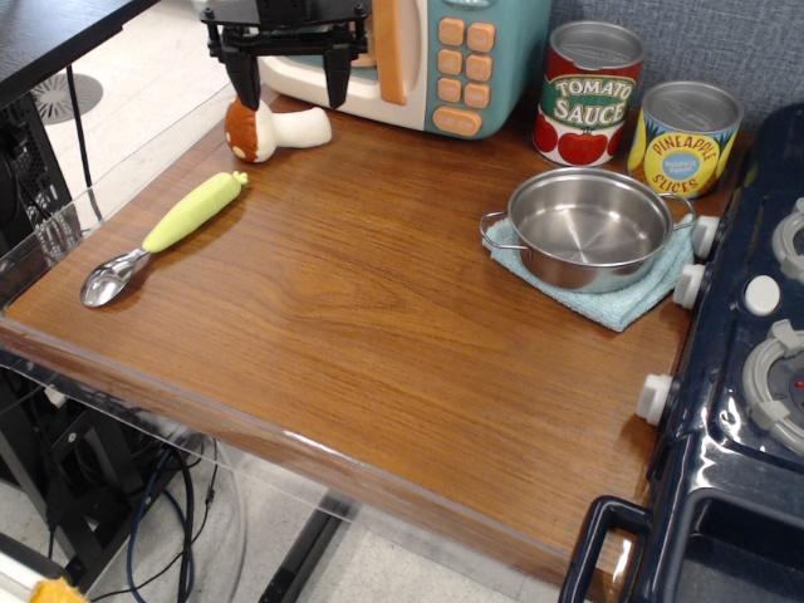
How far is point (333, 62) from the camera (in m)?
0.48
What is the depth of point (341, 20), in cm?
46.6
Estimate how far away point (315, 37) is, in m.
0.48
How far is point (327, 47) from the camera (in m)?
0.48
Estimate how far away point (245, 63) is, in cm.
48.2
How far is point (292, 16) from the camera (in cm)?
45.8
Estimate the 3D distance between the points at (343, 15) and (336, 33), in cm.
1.2
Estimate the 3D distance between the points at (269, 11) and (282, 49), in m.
0.03
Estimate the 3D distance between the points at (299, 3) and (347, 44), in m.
0.04
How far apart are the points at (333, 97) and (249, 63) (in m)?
0.06
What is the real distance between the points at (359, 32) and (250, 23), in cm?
6.7
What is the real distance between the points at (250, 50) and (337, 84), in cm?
5.8
